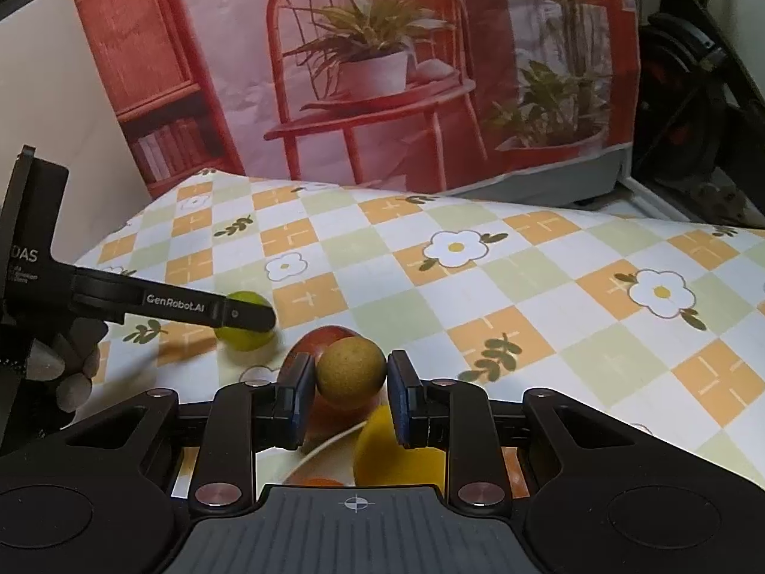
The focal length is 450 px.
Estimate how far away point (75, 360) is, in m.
0.225
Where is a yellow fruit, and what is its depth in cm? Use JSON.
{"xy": [383, 462], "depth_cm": 18.2}
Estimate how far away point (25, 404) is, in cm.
19.5
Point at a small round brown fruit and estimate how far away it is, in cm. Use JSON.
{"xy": [349, 373], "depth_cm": 13.1}
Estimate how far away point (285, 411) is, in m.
0.095
